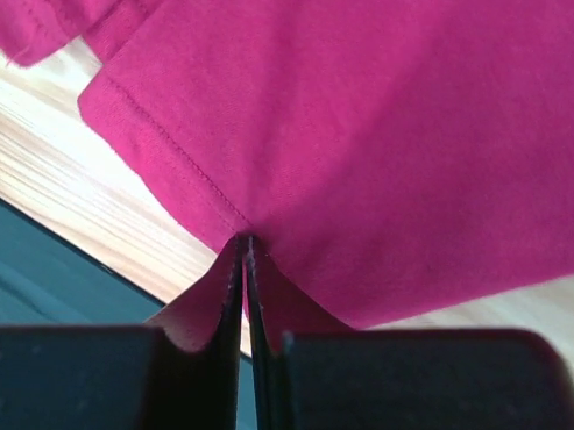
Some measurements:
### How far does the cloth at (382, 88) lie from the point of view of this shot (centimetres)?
I'd estimate 11 cm.

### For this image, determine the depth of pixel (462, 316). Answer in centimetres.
Roughly 14 cm from the viewpoint.

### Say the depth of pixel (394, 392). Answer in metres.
Somewhere near 0.03 m.

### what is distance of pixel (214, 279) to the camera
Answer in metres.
The depth is 0.11 m.

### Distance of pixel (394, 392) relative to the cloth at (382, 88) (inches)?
4 in

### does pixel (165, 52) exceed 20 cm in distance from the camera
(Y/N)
N

